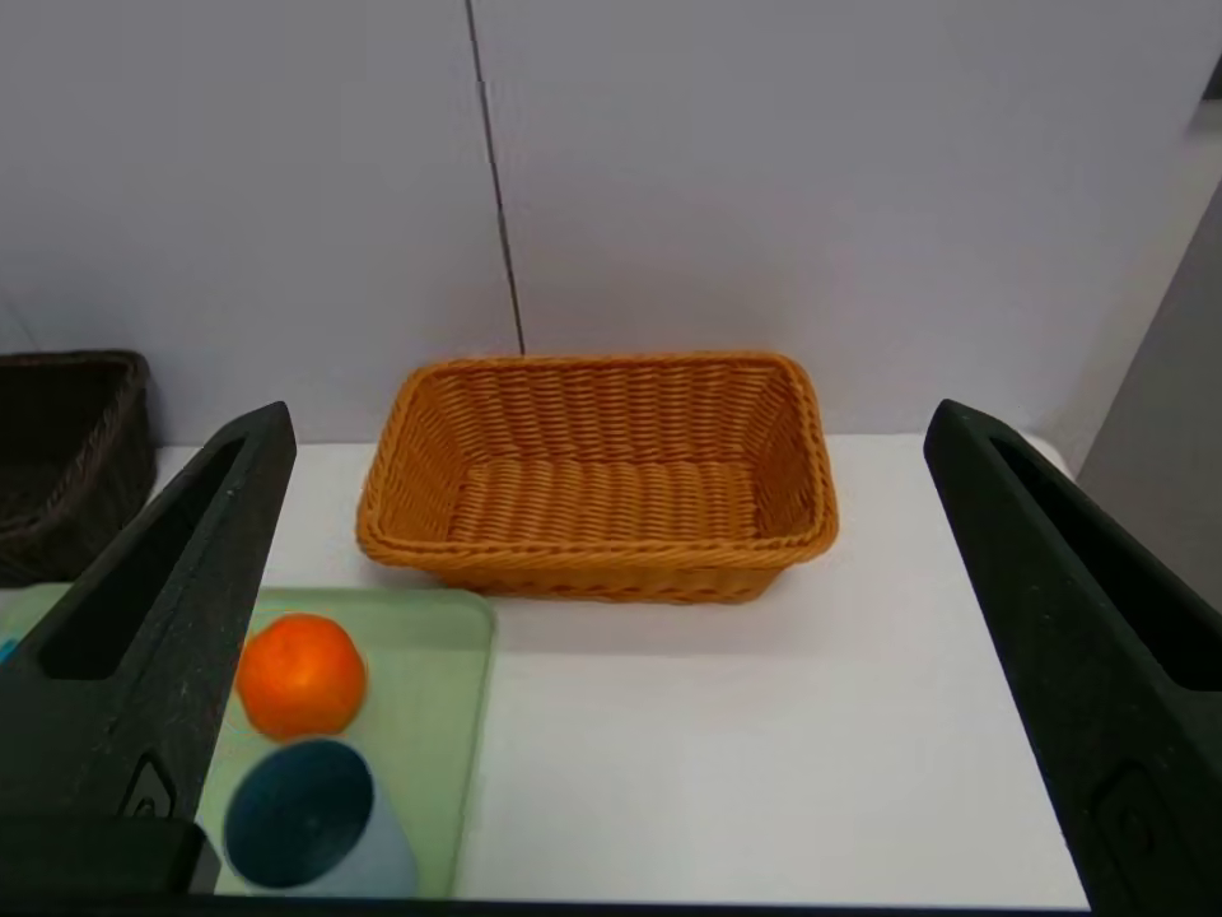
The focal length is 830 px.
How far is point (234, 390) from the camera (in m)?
0.68
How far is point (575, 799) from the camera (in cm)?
46.0
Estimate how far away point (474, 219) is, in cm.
55.2
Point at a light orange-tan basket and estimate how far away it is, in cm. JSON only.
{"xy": [611, 479], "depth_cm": 62.4}
